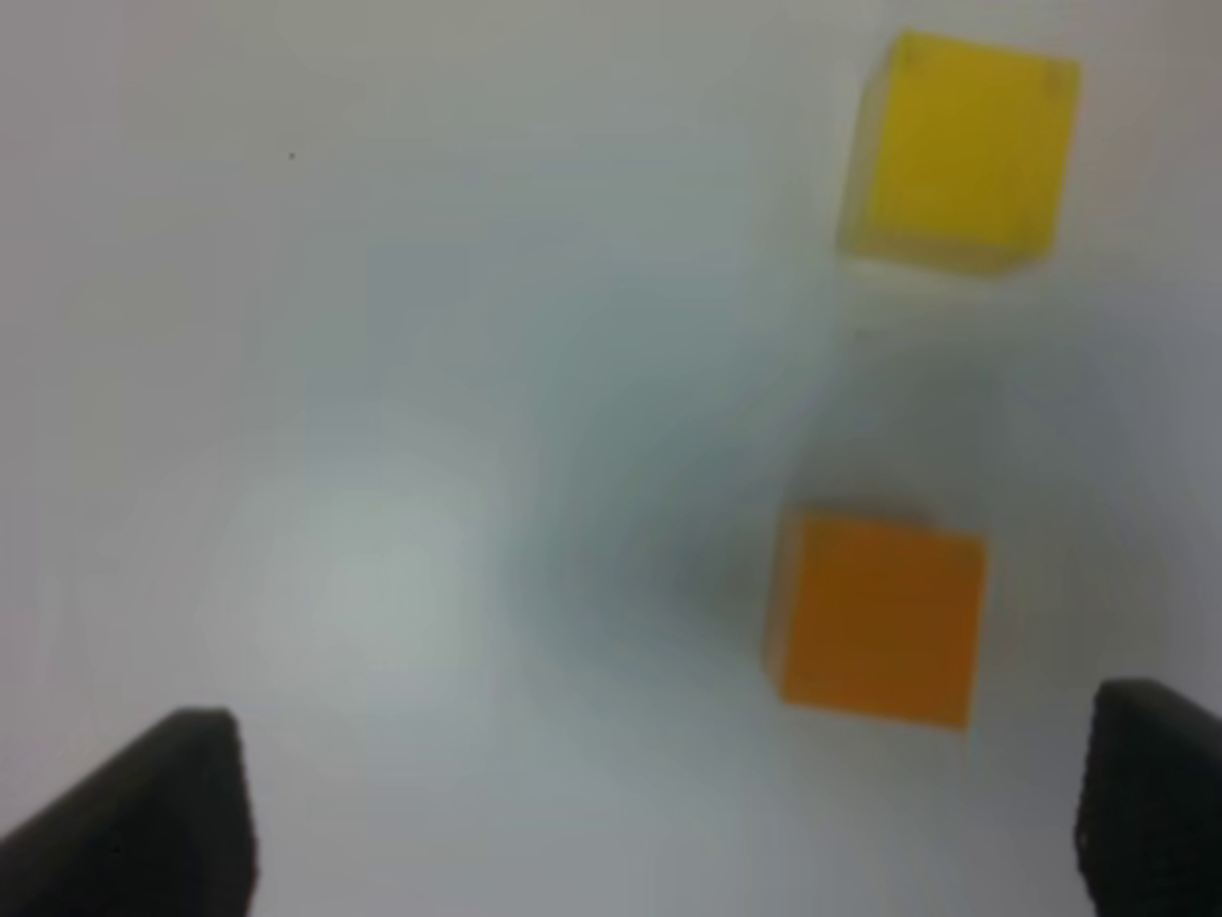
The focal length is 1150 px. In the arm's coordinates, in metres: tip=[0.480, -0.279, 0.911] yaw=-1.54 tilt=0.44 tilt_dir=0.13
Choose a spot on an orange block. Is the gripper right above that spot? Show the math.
Orange block: pixel (875, 600)
Where the gripper would land: (655, 617)
Error right in the image ≈ 0.047 m
Error up in the image ≈ 0.007 m
Image right, in the arm's axes = (cos(yaw), sin(yaw)) = (cos(-1.54), sin(-1.54)) = (0.031, -1.000)
Image up, in the arm's axes = (-sin(yaw), cos(yaw)) = (1.000, 0.031)
Move = error right * image right + error up * image up = 0.047 * (0.031, -1.000) + 0.007 * (1.000, 0.031) = (0.008, -0.047) m
Target = tip + move = (0.480, -0.279) + (0.008, -0.047) = (0.488, -0.326) m
Length of the move = sqrt(0.008^2 + (-0.047)^2) = 0.048 m
Lined up (within 0.02 m)? 0.048 >= 0.02, so no
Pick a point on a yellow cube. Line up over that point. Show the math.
Yellow cube: pixel (965, 125)
Where the gripper would land: (655, 617)
Error right in the image ≈ 0.067 m
Error up in the image ≈ 0.109 m
Image right, in the arm's axes = (cos(yaw), sin(yaw)) = (cos(-1.54), sin(-1.54)) = (0.031, -1.000)
Image up, in the arm's axes = (-sin(yaw), cos(yaw)) = (1.000, 0.031)
Move = error right * image right + error up * image up = 0.067 * (0.031, -1.000) + 0.109 * (1.000, 0.031) = (0.111, -0.064) m
Target = tip + move = (0.480, -0.279) + (0.111, -0.064) = (0.591, -0.343) m
Length of the move = sqrt(0.111^2 + (-0.064)^2) = 0.128 m
Lined up before the move (within 0.02 m)? 0.128 >= 0.02, so no
